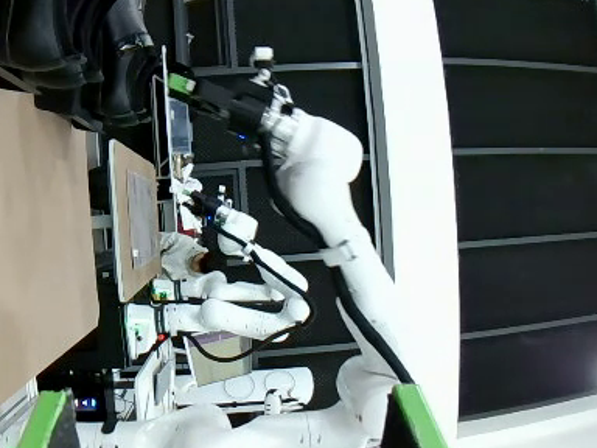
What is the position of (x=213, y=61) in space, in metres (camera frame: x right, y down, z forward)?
(-0.731, -1.449, 4.832)

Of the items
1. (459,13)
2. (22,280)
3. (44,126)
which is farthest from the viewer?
(459,13)

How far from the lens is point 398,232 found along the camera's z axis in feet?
15.090

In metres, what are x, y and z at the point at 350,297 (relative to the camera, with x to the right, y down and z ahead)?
(0.085, 0.119, 0.904)

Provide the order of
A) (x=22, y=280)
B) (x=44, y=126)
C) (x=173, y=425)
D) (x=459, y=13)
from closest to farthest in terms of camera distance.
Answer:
(x=22, y=280) < (x=44, y=126) < (x=173, y=425) < (x=459, y=13)

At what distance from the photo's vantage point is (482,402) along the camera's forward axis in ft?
16.067

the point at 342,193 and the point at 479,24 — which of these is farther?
the point at 479,24

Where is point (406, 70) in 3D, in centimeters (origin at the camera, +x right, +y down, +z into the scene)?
(92.4, -128.2, 457.9)

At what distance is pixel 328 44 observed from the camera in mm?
4914

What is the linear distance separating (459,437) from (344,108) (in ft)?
10.260

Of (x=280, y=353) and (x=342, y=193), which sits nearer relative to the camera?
(x=342, y=193)

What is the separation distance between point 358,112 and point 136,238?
316.3 centimetres

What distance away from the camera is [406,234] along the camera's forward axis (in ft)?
15.108

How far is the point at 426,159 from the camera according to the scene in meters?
4.610

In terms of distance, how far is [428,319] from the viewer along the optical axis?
4639mm

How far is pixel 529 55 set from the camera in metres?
4.805

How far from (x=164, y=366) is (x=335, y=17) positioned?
3.631m

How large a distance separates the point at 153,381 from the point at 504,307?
3.582 m

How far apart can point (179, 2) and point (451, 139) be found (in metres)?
2.697

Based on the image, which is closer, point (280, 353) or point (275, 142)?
point (275, 142)

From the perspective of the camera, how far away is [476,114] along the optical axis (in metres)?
4.771

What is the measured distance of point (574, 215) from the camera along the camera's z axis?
4.917m

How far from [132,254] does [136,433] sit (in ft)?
4.233
